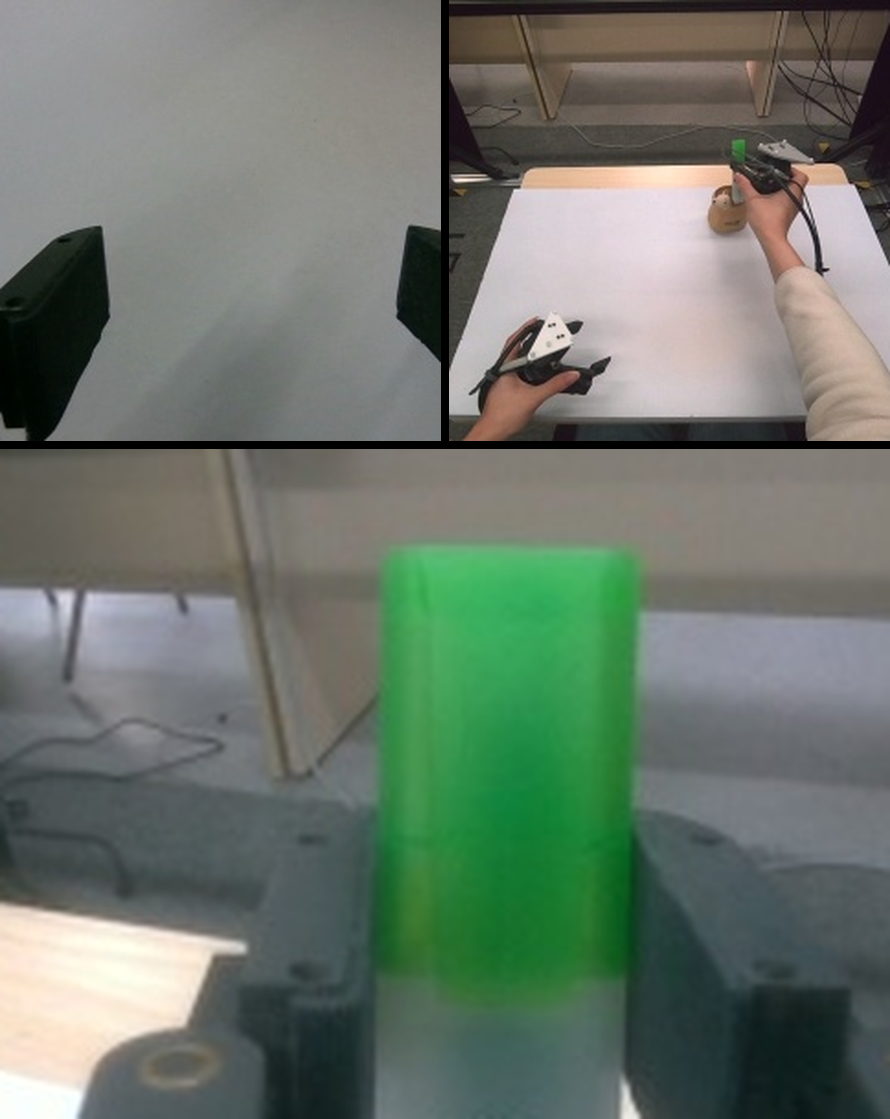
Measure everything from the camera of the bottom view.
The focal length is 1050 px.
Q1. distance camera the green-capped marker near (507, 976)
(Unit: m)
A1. 0.09

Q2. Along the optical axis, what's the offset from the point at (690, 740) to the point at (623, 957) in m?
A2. -1.78

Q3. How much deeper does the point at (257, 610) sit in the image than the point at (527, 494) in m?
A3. 0.23

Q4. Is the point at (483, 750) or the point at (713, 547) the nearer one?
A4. point at (483, 750)

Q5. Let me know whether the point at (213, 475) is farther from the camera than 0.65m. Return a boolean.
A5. True

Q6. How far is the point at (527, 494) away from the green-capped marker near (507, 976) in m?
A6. 1.44

